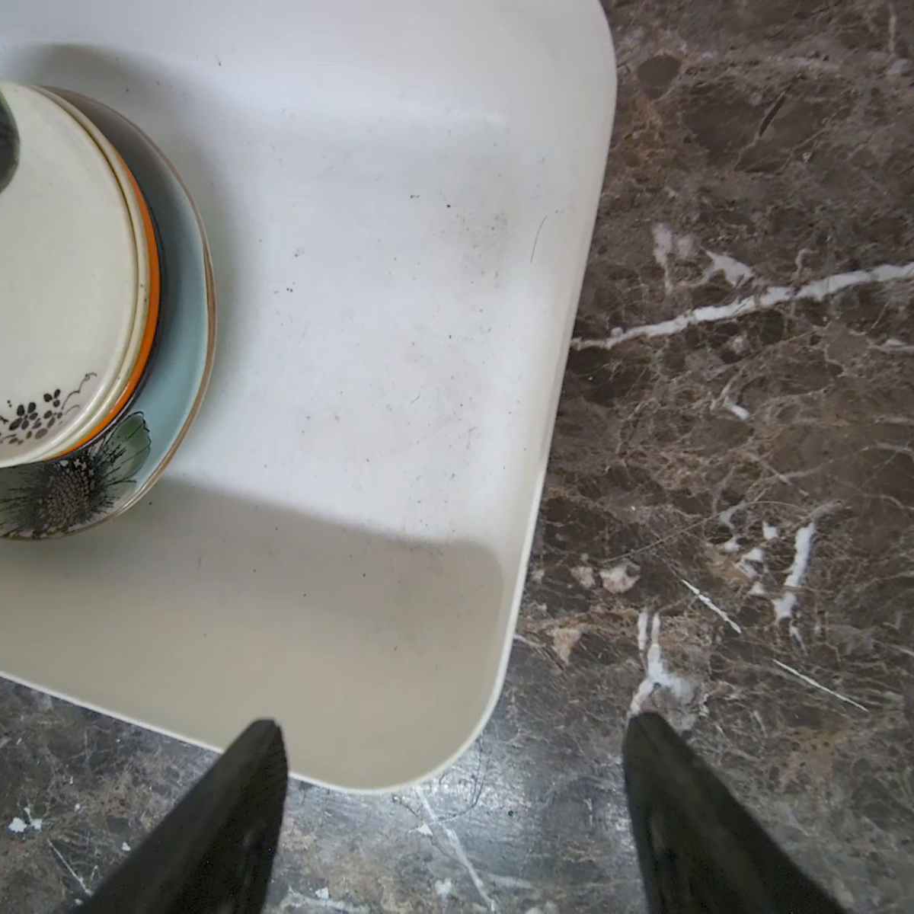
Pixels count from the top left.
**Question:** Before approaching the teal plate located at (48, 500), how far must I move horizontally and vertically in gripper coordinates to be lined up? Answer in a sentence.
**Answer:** The sideways and vertical offset from the gripper's axis to the teal plate located at (48, 500) is 7.7 inches to the left and 1.7 inches down.

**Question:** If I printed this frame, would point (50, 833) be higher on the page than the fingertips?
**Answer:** No.

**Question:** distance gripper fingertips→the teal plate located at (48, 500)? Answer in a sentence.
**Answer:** The distance from the fingertips to the teal plate located at (48, 500) is 10.0 inches.

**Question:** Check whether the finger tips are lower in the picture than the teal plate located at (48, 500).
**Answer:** Yes.

